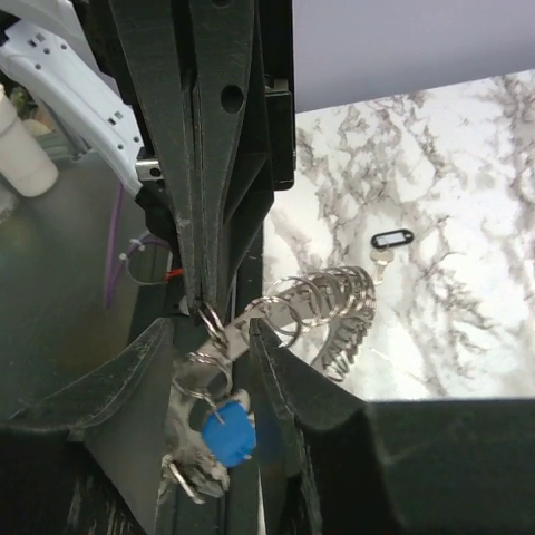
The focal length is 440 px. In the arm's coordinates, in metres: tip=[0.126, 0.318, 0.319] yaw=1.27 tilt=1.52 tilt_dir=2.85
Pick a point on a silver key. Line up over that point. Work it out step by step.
Silver key: at (382, 256)
Going straight down, the gripper lands at: (304, 492)
Offset right in the image ≈ 0.117 m
Offset up in the image ≈ 0.240 m
Image right, in the arm's axes = (cos(yaw), sin(yaw)) = (cos(1.27), sin(1.27)) = (0.296, 0.955)
Image up, in the arm's axes = (-sin(yaw), cos(yaw)) = (-0.955, 0.296)
Move = offset right × image right + offset up × image up = 0.117 × (0.296, 0.955) + 0.240 × (-0.955, 0.296) = (-0.195, 0.183) m
New position = tip + move = (0.126, 0.318) + (-0.195, 0.183) = (-0.069, 0.501) m
Distance to move = √((-0.195)² + 0.183²) = 0.267 m
Already lined up (within 0.02 m)? 0.267 ≥ 0.02, so no
